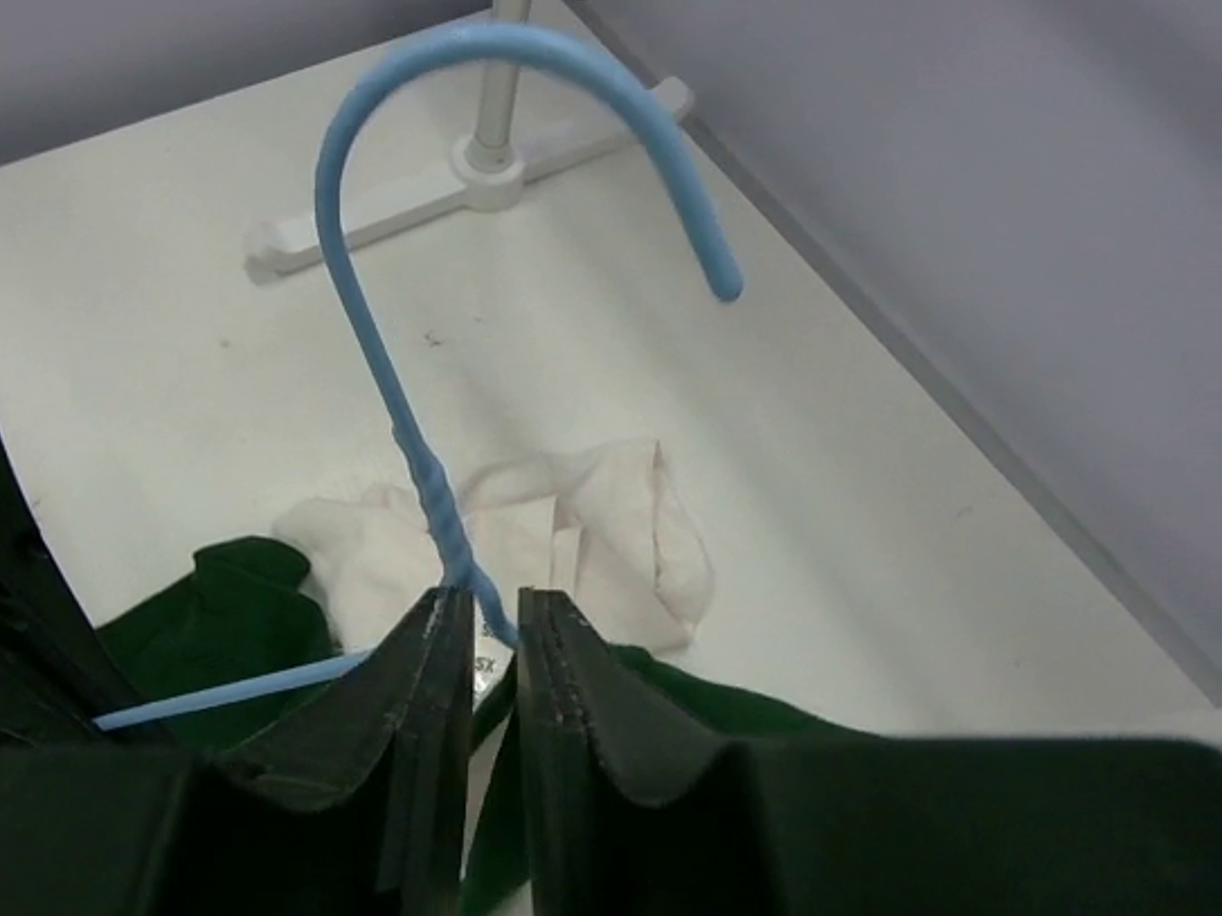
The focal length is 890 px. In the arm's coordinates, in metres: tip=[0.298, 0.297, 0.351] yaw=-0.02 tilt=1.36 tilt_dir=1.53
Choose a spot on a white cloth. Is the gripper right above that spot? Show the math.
White cloth: pixel (588, 525)
Going straight down, the gripper lands at: (432, 850)
Offset right in the picture ≈ 0.087 m
Offset up in the picture ≈ 0.184 m
Picture right, in the arm's axes = (cos(yaw), sin(yaw)) = (cos(-0.02), sin(-0.02)) = (1.000, -0.020)
Picture up, in the arm's axes = (-sin(yaw), cos(yaw)) = (0.020, 1.000)
Move = offset right × picture right + offset up × picture up = 0.087 × (1.000, -0.020) + 0.184 × (0.020, 1.000) = (0.091, 0.182) m
New position = tip + move = (0.298, 0.297) + (0.091, 0.182) = (0.389, 0.479) m
Length of the move = √(0.091² + 0.182²) = 0.203 m
Lined up (within 0.02 m)? 0.203 ≥ 0.02, so no
